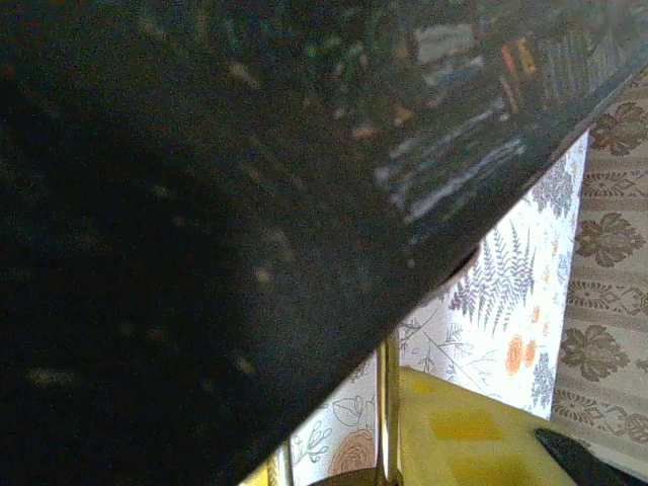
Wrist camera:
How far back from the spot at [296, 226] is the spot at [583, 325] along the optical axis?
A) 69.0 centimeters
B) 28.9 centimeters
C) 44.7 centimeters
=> C)
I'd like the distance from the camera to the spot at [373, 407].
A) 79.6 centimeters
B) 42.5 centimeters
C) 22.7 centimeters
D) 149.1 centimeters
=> C)
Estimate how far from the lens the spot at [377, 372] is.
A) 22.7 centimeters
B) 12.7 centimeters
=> A)
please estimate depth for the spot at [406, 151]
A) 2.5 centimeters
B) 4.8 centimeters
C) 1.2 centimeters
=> B)
